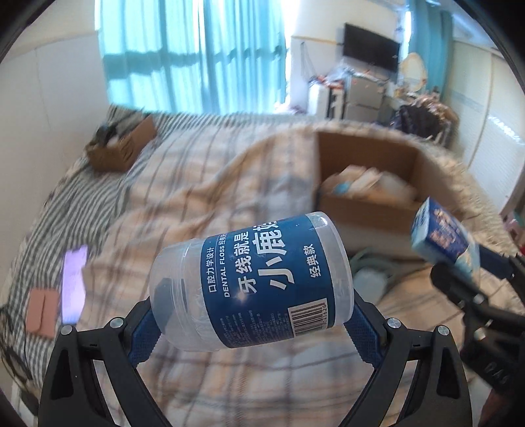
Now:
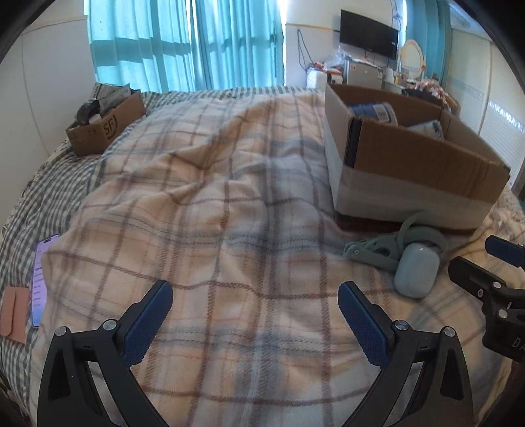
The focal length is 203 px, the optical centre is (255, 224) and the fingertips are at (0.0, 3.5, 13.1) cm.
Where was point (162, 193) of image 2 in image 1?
[183, 226]
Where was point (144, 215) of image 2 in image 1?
[172, 242]
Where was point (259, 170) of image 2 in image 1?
[256, 209]
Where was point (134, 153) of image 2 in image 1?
[154, 183]
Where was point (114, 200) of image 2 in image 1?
[145, 228]
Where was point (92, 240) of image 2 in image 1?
[133, 259]
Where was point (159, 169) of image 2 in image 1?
[179, 204]
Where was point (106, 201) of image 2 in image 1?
[137, 227]
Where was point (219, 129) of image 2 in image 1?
[226, 168]
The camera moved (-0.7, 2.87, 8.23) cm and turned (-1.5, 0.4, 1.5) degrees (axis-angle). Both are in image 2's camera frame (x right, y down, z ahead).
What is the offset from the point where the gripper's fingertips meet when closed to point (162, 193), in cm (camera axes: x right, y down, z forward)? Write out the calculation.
In image 1: (183, 226)
Lens distortion: small
With the camera's turn undone = (183, 226) rotated by (1.5, -0.4, -1.5) degrees = (181, 223)
Disparity in y = 223 - 193 = 30 px
Pixels from centre = 223 - 224 = -1 px
Depth = (focal length · move down - pixels from centre · move ahead) / disparity = (203 · 2.87 - (-1) · 8.23) / 30 = (582.61 - (-8.23)) / 30 = 590.84 / 30 = 19.7 cm
Right of the camera ≈ -9.8 cm
Down from the camera ≈ -3.3 cm
From the fingertips = (right, down, depth) - fingertips = (-9.8, -3.3, 19.7) - (0.0, 3.5, 13.1) = (-9.8, -6.8, 6.6) cm
Between the fingers? no
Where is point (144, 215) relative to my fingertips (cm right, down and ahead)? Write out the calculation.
In image 1: (172, 242)
Lens distortion: too large to triangulate
Depth ≈ 17.0 cm
Right of the camera ≈ -10.3 cm
Down from the camera ≈ -0.8 cm
From the fingertips = (right, down, depth) - fingertips = (-10.3, -0.8, 17.0) - (0.0, 3.5, 13.1) = (-10.3, -4.3, 3.9) cm
Between the fingers? no
